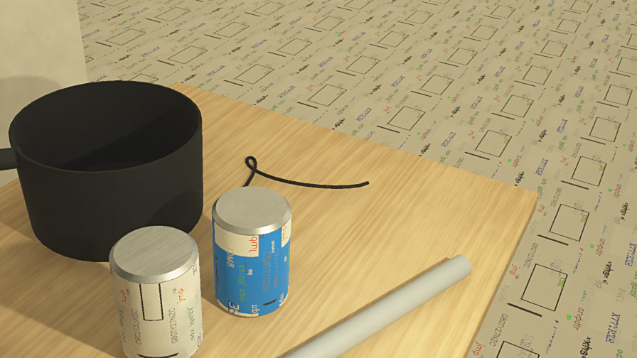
depth to the can at (251, 250) (millimeters) = 636
nearer to lens (the pot at (105, 143) / the point at (575, 180)) = pot at (105, 143)
nearer of the point at (467, 150) and the point at (92, 226) = point at (92, 226)
greater camera distance (the point at (183, 89), the point at (191, 265)) = point at (183, 89)
